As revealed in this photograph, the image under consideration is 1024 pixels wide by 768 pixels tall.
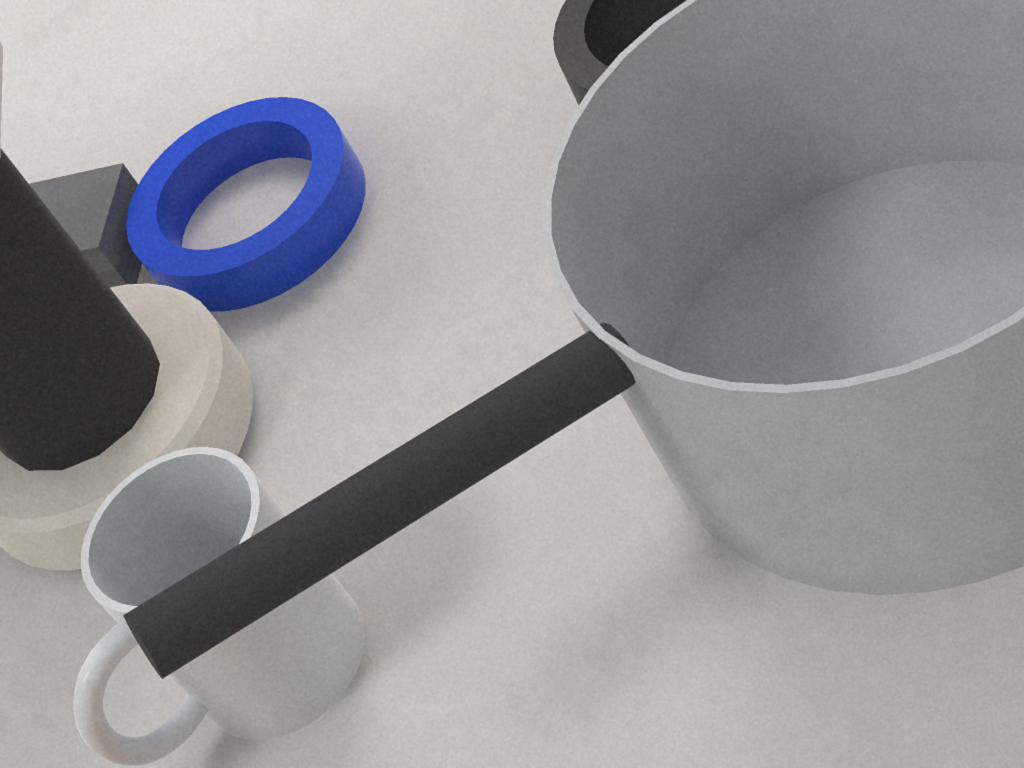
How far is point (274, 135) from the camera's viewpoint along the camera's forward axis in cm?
92.1

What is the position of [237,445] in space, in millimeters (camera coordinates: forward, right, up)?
(818, -110, -25)

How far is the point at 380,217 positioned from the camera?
0.882 metres

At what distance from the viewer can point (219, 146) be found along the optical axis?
0.925 m

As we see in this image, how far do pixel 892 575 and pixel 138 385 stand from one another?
0.311m

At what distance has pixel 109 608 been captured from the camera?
67.6 centimetres

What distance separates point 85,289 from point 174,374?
0.188ft

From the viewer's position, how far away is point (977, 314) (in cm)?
72.5

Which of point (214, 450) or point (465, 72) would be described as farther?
point (465, 72)

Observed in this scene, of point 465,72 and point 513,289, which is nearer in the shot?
point 513,289

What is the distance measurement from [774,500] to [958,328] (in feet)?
0.406

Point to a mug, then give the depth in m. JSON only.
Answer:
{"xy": [245, 669], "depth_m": 0.696}

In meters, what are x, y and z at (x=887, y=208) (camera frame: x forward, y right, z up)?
(0.772, 0.142, 0.067)

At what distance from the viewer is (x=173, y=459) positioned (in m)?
0.709

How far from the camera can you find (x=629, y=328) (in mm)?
731

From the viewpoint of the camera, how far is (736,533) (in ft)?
2.246

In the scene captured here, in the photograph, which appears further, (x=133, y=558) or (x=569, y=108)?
(x=569, y=108)

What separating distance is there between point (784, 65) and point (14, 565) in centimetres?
36.8
